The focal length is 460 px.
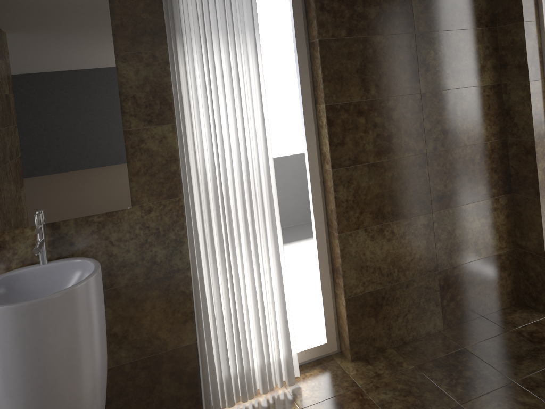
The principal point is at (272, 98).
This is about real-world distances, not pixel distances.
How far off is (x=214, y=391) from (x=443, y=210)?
1595 mm

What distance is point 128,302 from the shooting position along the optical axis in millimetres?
2133

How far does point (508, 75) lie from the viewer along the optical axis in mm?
2894

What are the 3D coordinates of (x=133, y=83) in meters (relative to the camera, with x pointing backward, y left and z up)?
(-2.16, 0.65, 0.07)

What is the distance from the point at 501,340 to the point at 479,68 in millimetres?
1575

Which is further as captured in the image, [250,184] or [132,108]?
[250,184]

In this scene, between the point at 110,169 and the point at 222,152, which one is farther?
the point at 222,152

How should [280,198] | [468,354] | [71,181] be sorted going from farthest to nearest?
[280,198]
[468,354]
[71,181]

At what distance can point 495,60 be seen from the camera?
293 centimetres

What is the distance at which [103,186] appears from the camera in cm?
210

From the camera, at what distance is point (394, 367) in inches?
96.5

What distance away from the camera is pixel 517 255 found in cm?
297

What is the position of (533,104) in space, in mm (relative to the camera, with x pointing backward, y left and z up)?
(-2764, -1569, -36)

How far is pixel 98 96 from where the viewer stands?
209 cm

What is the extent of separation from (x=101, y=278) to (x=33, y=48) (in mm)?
1019

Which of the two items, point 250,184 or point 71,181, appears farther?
point 250,184

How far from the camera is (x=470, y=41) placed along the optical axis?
9.38 ft

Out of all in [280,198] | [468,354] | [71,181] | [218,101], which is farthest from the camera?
[280,198]

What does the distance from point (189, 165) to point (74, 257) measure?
63 centimetres

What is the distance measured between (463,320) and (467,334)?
0.41ft

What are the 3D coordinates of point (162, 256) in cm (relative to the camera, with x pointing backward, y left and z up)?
(-219, 52, -75)

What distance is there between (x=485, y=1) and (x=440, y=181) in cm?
117

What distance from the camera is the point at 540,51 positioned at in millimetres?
2789
